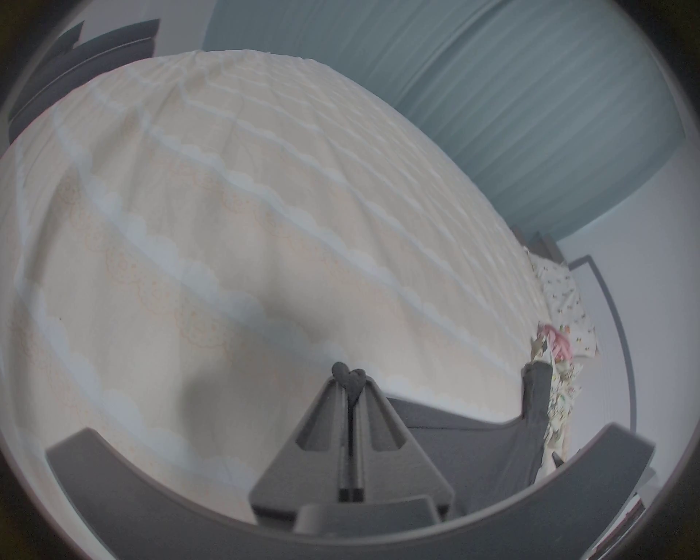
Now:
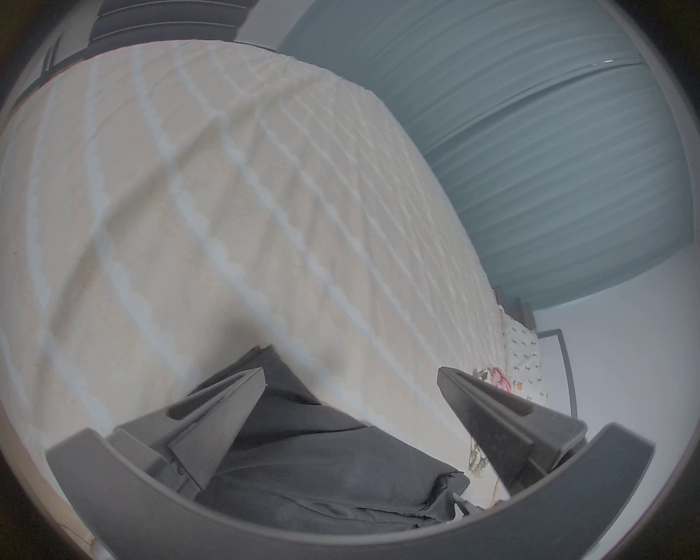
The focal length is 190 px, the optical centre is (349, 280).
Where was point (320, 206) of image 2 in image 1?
[277, 222]
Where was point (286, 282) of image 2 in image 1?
[261, 415]
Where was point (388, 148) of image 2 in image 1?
[355, 106]
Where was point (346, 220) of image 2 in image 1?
[333, 225]
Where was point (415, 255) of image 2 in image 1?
[442, 233]
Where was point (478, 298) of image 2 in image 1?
[508, 250]
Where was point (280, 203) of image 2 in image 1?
[195, 255]
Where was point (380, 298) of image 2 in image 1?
[426, 334]
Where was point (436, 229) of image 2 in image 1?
[446, 186]
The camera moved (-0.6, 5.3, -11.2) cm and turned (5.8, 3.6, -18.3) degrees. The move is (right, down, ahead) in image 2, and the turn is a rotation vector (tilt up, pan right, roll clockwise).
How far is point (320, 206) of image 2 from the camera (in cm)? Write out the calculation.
In image 1: (277, 222)
Lens distortion: small
Corrected for the turn = (277, 222) rotated by (-5.8, -3.6, 18.3) degrees = (285, 220)
Parallax in x = 285 - 320 = -35 px
Pixels from centre = 285 - 349 = -64 px
Depth = (focal length * move right - pixels from centre * move ahead) / parallax = (190 * (-0.6) - (-64) * (-11.2)) / (-35) = (-114 - 716.8) / (-35) = -830.8 / (-35) = 23.7 cm
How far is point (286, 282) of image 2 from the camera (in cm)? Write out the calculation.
In image 1: (261, 415)
Lens distortion: too large to triangulate
Depth by eye ≈ 17.7 cm
